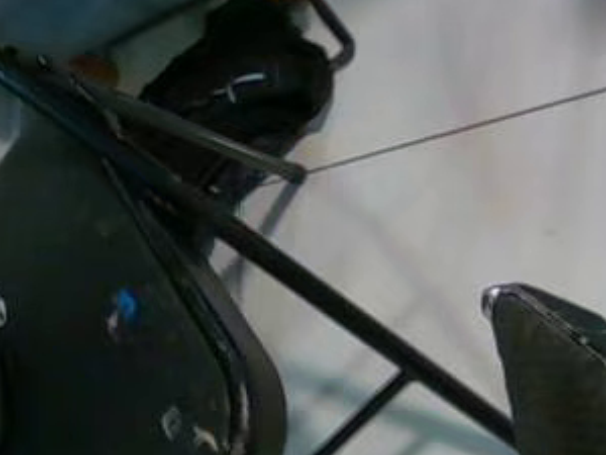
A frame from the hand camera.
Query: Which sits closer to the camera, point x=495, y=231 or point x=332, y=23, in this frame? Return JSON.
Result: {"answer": "point x=495, y=231"}
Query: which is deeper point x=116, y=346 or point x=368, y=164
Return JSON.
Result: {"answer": "point x=368, y=164"}
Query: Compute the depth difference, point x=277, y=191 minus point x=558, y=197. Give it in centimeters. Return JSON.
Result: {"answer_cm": 18.6}
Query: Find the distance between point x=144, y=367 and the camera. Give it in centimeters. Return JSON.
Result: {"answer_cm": 51.6}
